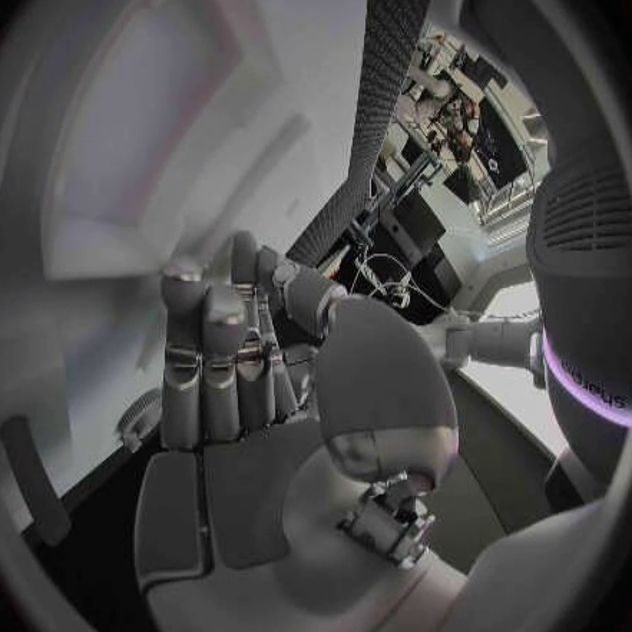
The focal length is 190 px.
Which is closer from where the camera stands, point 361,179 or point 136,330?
point 136,330

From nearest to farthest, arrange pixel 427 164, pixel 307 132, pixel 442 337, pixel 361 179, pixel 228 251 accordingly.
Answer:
pixel 307 132 < pixel 228 251 < pixel 361 179 < pixel 442 337 < pixel 427 164

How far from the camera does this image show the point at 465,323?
1.349 ft

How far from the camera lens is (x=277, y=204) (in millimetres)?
130

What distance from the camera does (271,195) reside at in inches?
4.50

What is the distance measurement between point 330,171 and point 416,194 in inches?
46.33

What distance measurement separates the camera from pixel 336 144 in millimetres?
135

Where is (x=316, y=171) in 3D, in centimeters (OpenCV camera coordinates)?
(0.1, -9.7, 14.4)

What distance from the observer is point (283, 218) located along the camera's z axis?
6.12 inches

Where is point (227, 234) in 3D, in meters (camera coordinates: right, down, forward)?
(-0.053, -0.039, 0.103)

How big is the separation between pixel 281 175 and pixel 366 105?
0.346 feet

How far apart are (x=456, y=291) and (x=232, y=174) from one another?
3.321 meters

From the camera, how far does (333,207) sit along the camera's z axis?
0.965ft

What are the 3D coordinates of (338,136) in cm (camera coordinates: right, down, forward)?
(2.0, -11.5, 12.9)

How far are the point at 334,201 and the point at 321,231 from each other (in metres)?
0.081

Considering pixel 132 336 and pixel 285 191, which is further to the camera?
pixel 285 191

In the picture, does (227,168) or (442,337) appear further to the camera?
(442,337)

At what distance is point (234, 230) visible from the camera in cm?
10.6

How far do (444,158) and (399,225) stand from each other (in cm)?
188.9

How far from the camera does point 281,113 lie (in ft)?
0.228

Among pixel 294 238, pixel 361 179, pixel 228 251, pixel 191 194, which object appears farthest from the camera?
pixel 361 179

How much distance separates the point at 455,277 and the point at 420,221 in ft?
6.914

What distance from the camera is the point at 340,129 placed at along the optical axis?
0.121 metres
